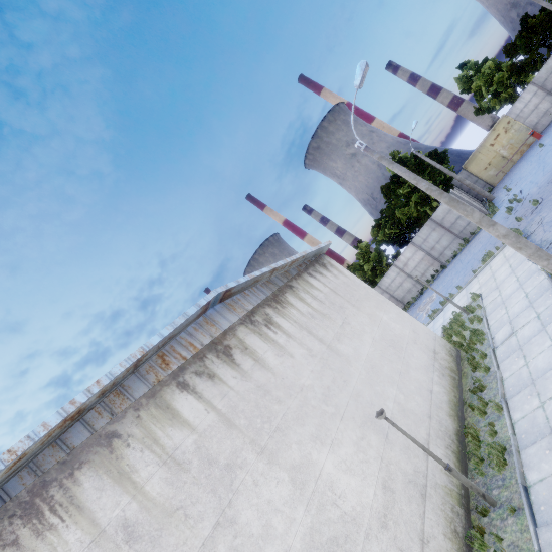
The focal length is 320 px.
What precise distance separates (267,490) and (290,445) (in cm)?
113

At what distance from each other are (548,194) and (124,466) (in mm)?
23245

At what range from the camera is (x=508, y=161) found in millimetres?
30115

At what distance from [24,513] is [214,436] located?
3.12 metres

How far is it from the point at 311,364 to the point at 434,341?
25.5 ft

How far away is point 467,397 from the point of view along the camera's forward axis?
11.8 m

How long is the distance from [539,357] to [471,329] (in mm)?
5888

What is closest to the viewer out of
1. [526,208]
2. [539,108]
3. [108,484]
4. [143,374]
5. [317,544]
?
[108,484]

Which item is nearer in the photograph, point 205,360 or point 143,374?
point 143,374

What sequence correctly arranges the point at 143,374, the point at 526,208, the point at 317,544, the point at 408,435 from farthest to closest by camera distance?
the point at 526,208 → the point at 408,435 → the point at 143,374 → the point at 317,544

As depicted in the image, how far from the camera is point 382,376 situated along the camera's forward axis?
10.9m

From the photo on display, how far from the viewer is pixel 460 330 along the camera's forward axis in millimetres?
16031

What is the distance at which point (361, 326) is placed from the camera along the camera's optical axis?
41.9 feet

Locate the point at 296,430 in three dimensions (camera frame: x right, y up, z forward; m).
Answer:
(0.51, -3.77, 7.87)

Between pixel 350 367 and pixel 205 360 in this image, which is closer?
pixel 205 360

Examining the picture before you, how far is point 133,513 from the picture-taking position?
5.40 m

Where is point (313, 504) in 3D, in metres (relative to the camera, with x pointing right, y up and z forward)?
(0.79, -4.74, 6.71)

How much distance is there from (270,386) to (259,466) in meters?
2.04

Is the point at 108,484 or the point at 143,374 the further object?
the point at 143,374

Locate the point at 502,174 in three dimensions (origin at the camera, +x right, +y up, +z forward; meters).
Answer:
(23.24, 10.42, 31.99)

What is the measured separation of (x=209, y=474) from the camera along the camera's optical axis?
20.7 ft

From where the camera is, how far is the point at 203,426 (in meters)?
6.98

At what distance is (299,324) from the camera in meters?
11.1
